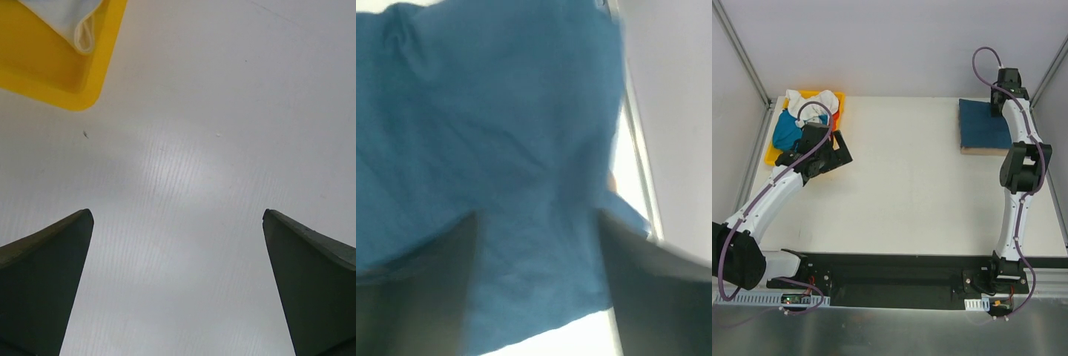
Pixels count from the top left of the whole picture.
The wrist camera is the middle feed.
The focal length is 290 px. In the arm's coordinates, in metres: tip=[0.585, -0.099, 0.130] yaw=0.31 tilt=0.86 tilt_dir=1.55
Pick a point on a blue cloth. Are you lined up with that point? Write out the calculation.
Blue cloth: at (487, 126)
Going straight down, the gripper lands at: (526, 208)
Gap right in the image ≈ -0.019 m
Gap up in the image ≈ 0.044 m
Image right, in the arm's axes = (cos(yaw), sin(yaw)) = (cos(0.31), sin(0.31)) = (0.952, 0.305)
Image up, in the arm's axes = (-sin(yaw), cos(yaw)) = (-0.305, 0.952)
Move = gap right × image right + gap up × image up = -0.019 × (0.952, 0.305) + 0.044 × (-0.305, 0.952) = (-0.032, 0.036) m
New position = tip + move = (0.585, -0.099) + (-0.032, 0.036) = (0.553, -0.063) m
Length of the move = √((-0.032)² + 0.036²) = 0.048 m
Lined up (within 0.02 m)? 0.048 ≥ 0.02, so no
